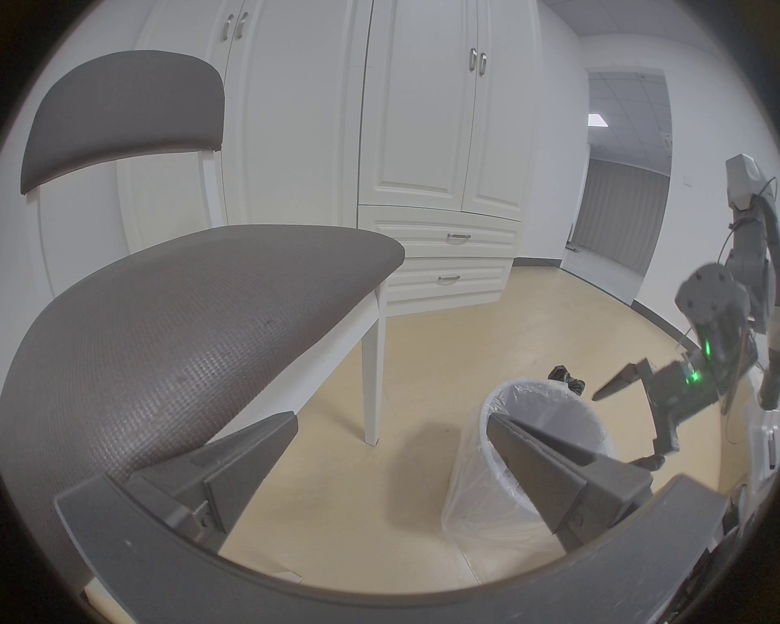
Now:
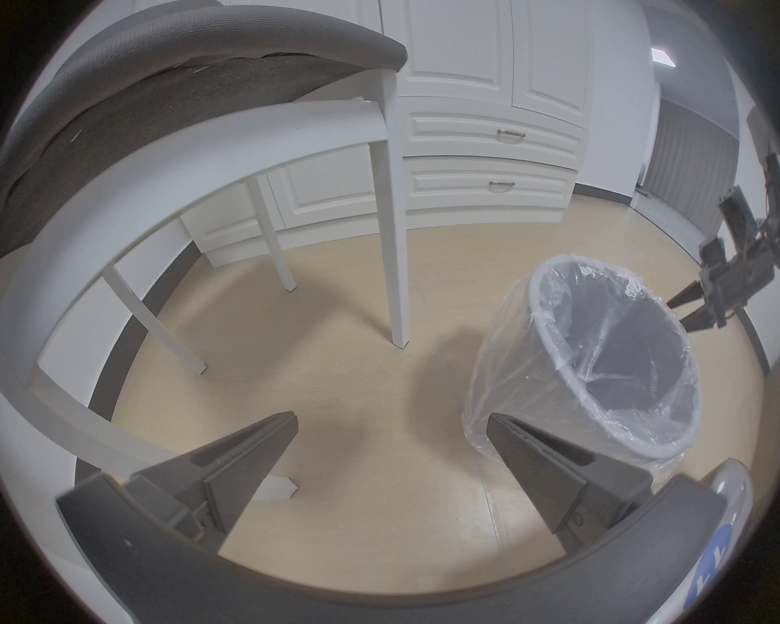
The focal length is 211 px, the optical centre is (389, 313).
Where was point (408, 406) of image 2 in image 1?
[386, 498]
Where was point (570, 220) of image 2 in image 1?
[508, 297]
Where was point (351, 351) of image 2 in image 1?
[327, 452]
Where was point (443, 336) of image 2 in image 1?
[408, 431]
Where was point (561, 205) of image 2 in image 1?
[499, 287]
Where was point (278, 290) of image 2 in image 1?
hidden
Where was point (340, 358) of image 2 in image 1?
[317, 459]
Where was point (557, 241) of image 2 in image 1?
[497, 322]
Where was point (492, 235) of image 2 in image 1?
[441, 323]
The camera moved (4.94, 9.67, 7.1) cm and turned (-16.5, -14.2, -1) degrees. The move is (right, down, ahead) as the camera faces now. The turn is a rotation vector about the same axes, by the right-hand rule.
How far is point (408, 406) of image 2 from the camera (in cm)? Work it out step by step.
Match in image 1: (386, 498)
Lens distortion: too large to triangulate
Depth ~ 33.7 cm
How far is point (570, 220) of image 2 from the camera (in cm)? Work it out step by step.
Match in image 1: (508, 297)
Lens distortion: too large to triangulate
Depth ~ 82.1 cm
